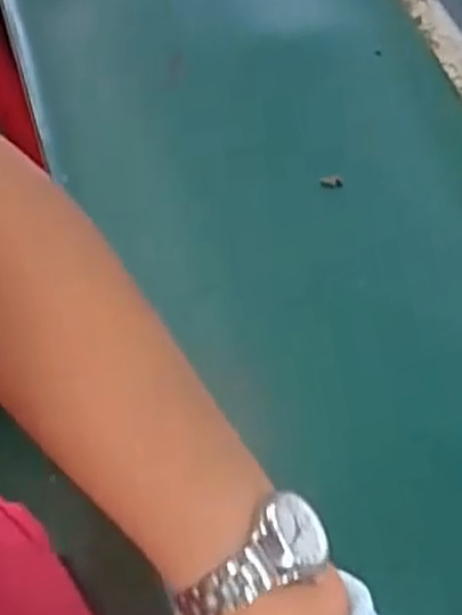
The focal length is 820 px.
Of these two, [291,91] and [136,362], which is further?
[291,91]

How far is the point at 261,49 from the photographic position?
31.41 inches

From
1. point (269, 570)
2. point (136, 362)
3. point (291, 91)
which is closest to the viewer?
point (269, 570)

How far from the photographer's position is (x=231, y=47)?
80.8cm

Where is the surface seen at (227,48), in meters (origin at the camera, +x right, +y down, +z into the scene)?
(-0.004, -0.262, 0.809)

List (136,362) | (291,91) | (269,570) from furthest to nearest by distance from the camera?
(291,91) → (136,362) → (269,570)

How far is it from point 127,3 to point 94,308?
0.710 metres

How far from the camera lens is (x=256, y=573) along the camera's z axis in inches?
11.03

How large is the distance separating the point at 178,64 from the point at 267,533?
630 mm

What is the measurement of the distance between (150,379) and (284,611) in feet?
0.303

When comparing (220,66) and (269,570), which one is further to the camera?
(220,66)

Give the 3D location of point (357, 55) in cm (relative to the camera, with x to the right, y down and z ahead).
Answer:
(12.1, -24.2, 76.4)

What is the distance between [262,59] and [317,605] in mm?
618

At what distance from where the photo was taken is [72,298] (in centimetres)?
30.4

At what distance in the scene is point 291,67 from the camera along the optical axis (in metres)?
0.792

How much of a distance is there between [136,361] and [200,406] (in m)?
0.030

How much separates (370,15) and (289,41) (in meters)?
0.085

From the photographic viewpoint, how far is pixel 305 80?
79.3 centimetres

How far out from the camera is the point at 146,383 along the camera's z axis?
1.022 ft

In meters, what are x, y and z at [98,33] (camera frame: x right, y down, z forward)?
(-0.151, -0.311, 0.917)

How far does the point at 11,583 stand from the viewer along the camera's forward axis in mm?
393

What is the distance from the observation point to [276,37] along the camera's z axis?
790 millimetres
